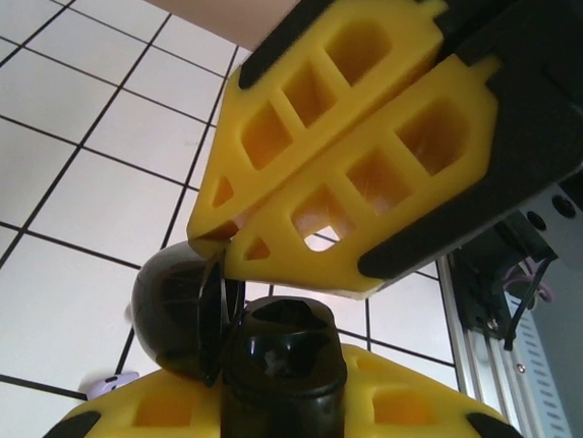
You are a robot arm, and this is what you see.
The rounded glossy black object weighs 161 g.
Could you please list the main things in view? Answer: Yellow and black grippers, glossy black objects, small lilac object, white tiled surface
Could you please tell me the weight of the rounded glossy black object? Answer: 161 g
Tell me which of the point at pixel column 279, row 367 and point column 468, row 296 sits nearer to the lens. Answer in JSON. Answer: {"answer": "point at pixel column 279, row 367"}
How far is point column 235, row 165 from me, looking through this camera, in meters? Answer in JSON. Answer: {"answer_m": 0.082}
Which is closer to where the photo was taken from, point column 399, row 146 or point column 108, row 30? Answer in JSON. Answer: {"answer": "point column 399, row 146"}
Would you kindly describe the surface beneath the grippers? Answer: White surface with a black grid of lines
So which is further, point column 90, row 28 or point column 179, row 413? Answer in JSON. Answer: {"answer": "point column 90, row 28"}
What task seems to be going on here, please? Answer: Robot grippers handling a glossy black object
